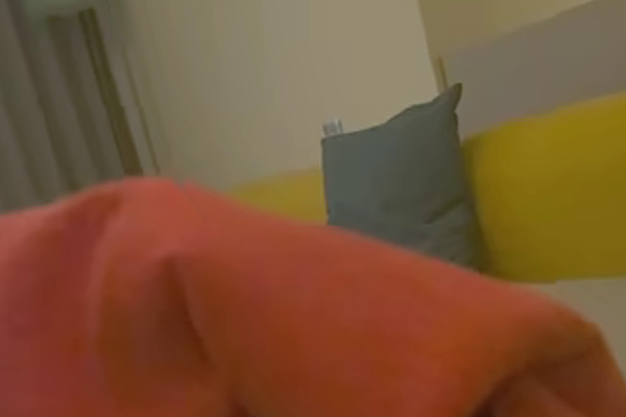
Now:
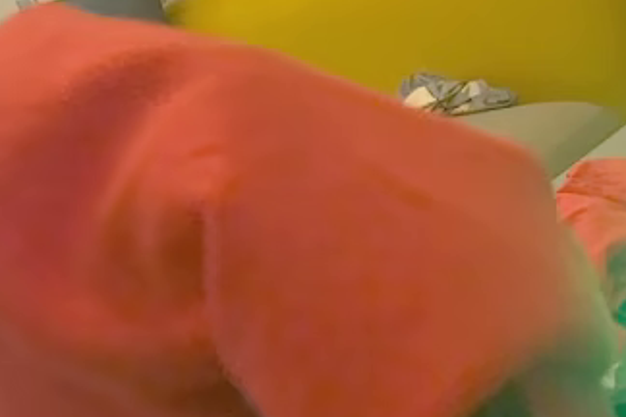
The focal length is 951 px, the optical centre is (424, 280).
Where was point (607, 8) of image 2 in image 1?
out of view
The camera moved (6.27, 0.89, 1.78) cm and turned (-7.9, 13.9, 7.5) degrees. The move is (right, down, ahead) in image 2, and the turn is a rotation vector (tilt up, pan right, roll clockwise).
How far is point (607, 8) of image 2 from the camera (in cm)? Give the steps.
Same point in image 1: out of view, so can't triangulate
Estimated depth ≈ 138.2 cm
